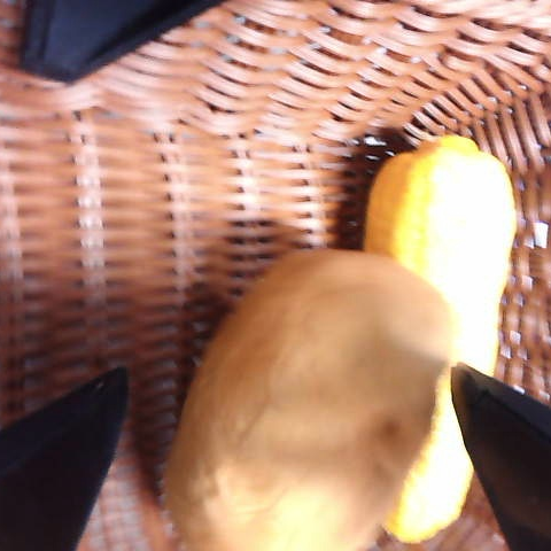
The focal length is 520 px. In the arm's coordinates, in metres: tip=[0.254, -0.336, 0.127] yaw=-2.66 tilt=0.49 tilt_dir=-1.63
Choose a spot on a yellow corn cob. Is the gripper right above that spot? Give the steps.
Yellow corn cob: pixel (441, 217)
Spot straight below the gripper: (290, 381)
Offset right in the picture ~ 0.059 m
Offset up in the picture ~ 0.048 m
Picture right, in the arm's axes = (cos(yaw), sin(yaw)) = (cos(-2.66), sin(-2.66)) = (-0.886, -0.463)
Picture up, in the arm's axes = (-sin(yaw), cos(yaw)) = (0.463, -0.886)
Move = offset right * picture right + offset up * picture up = 0.059 * (-0.886, -0.463) + 0.048 * (0.463, -0.886) = (-0.030, -0.070) m
Target = tip + move = (0.254, -0.336) + (-0.030, -0.070) = (0.224, -0.406) m
Distance to move = sqrt((-0.030)**2 + (-0.070)**2) = 0.076 m
Lined up (within 0.02 m)? 0.076 >= 0.02, so no
